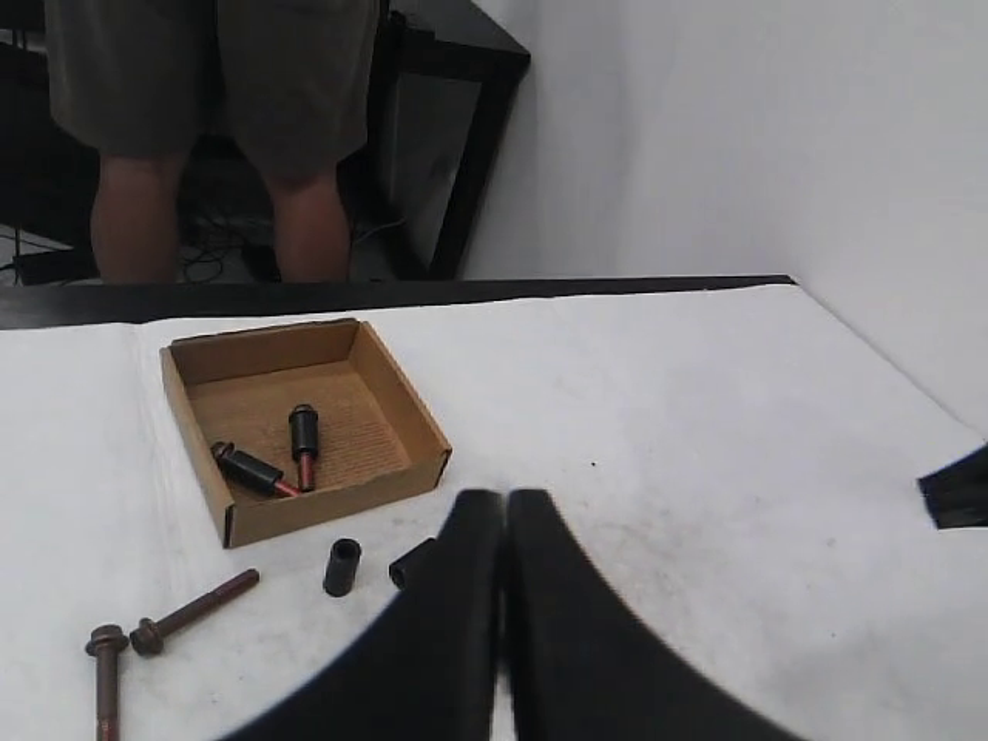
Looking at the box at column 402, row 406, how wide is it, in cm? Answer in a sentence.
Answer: To fit around the box at column 402, row 406, the fingers should spread 15.8 cm.
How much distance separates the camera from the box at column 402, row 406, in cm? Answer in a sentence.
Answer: Looking through the camera, the box at column 402, row 406 is about 56.8 cm away.
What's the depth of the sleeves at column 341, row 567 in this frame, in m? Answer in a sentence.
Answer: The range from the camera to the sleeves at column 341, row 567 is 0.444 m.
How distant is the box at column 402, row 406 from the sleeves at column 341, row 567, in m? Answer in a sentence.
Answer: The 3D distance between the sleeves at column 341, row 567 and the box at column 402, row 406 comes to 0.150 m.
